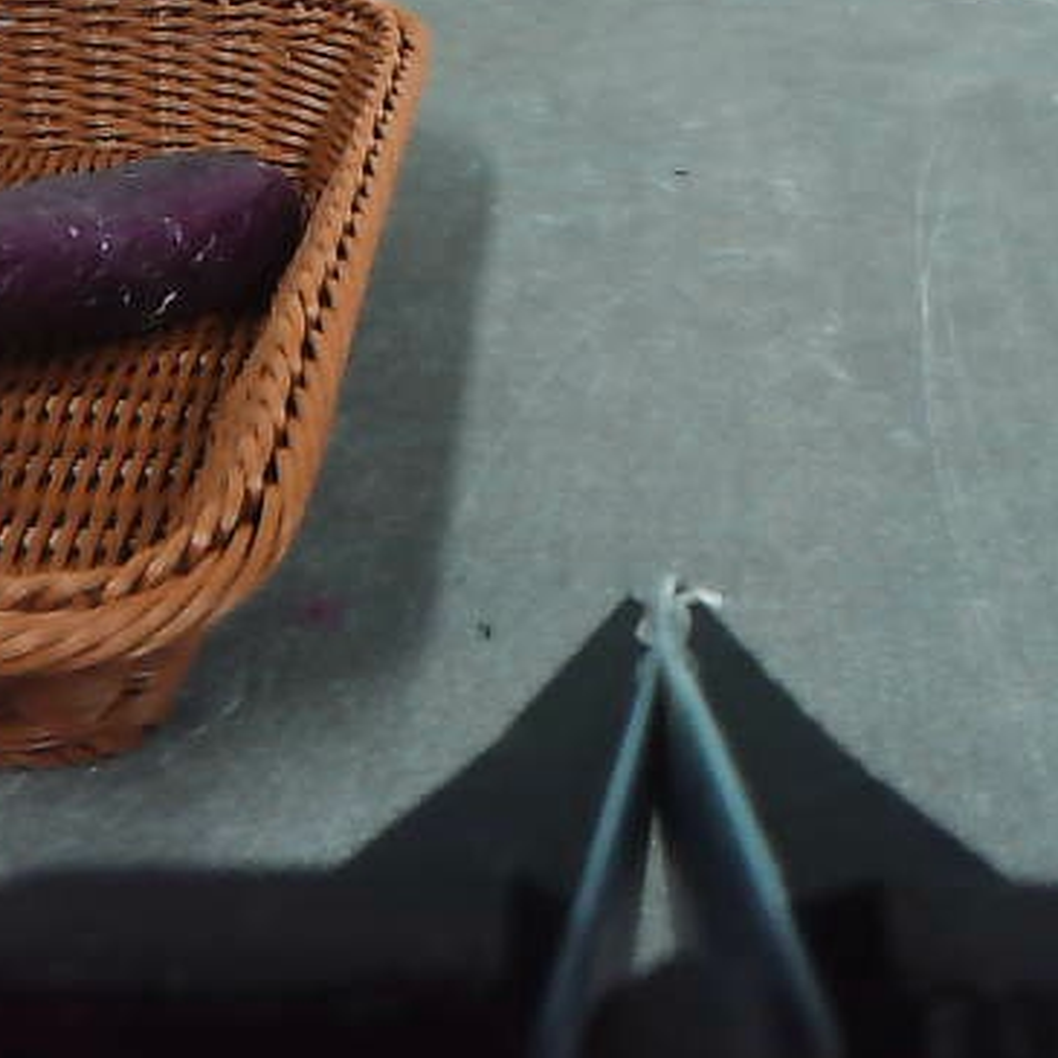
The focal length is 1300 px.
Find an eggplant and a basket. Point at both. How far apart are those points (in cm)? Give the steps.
Eggplant: at (134, 247), depth ~ 31.4 cm
Basket: at (102, 494), depth ~ 29.4 cm
Gap across the image ~ 5.7 cm
Depth gap = 31.4 - 29.4 = 2.0 cm
Total distance = sqrt(gap across the image**2 + depth gap**2) = sqrt(5.7**2 + 2.0**2) = 6.0 cm
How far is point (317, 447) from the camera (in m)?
0.245
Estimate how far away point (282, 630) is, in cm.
28.2
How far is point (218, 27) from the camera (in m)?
0.415
